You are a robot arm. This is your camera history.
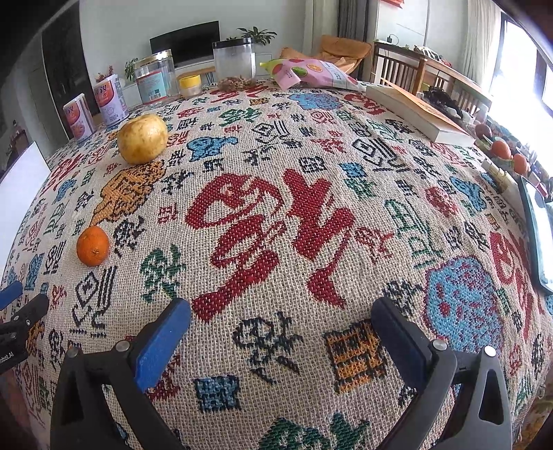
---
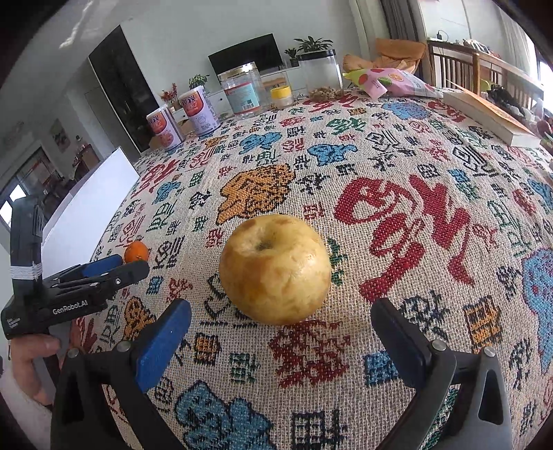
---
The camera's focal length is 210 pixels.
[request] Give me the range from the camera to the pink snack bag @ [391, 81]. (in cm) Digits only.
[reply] 29.3
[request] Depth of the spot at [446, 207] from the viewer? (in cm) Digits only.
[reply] 13.9
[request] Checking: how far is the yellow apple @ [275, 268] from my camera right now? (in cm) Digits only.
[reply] 9.3
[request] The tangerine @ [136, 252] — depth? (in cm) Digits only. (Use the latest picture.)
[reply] 19.4
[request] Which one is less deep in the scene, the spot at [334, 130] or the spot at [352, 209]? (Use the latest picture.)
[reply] spot at [352, 209]
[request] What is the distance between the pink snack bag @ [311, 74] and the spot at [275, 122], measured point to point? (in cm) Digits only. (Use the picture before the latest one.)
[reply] 19.3
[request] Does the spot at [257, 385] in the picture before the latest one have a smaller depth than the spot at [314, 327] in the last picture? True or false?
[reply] True.
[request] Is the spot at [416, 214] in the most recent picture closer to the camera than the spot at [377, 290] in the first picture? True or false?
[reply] False.
